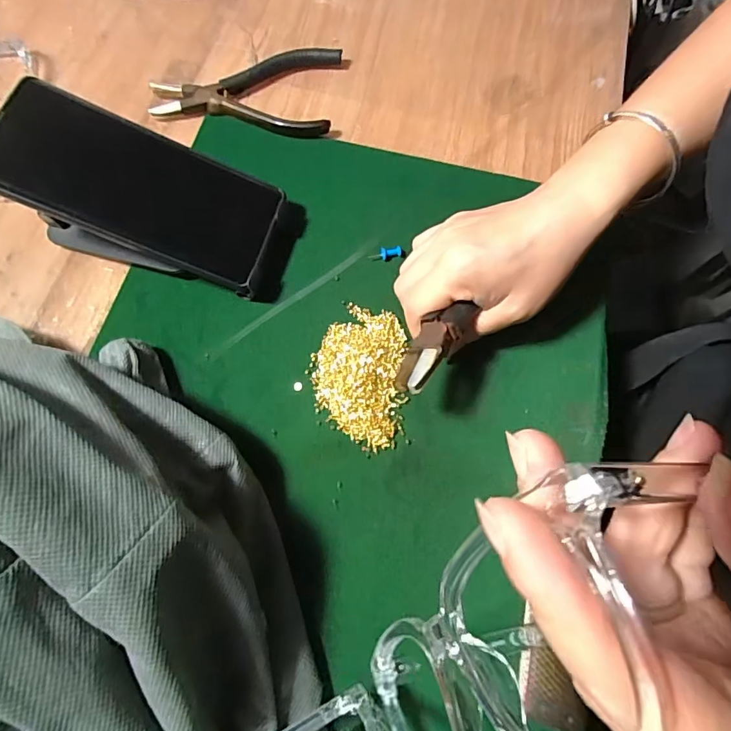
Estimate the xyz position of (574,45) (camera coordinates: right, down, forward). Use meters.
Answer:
(0.172, -0.264, 0.378)

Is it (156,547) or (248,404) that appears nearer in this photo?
(156,547)

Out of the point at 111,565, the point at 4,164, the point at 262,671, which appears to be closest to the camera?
the point at 111,565

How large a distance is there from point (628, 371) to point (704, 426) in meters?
0.26

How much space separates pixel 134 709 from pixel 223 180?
0.27 metres

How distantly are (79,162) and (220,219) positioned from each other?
0.274 feet

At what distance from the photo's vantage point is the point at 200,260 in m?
0.28

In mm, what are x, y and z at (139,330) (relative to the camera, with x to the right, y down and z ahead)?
(-147, -24, 302)

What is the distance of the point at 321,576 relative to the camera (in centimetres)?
26.2

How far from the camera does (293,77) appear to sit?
0.36 meters

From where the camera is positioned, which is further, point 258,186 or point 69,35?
point 69,35

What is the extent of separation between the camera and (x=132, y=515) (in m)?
0.18

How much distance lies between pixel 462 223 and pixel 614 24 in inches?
11.28

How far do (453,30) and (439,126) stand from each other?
105mm

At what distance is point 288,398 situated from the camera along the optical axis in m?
0.29

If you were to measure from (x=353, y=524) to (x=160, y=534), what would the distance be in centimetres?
11.5

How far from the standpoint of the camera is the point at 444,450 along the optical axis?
279mm

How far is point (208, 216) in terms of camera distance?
11.28 inches

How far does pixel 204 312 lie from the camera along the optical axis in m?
0.30

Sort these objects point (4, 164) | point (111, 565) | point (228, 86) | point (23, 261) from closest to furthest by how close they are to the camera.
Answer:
point (111, 565), point (4, 164), point (23, 261), point (228, 86)

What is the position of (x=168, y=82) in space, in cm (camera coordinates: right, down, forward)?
(-15.7, -22.5, 35.8)

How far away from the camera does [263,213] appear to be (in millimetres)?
297

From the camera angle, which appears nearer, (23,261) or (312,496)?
(312,496)
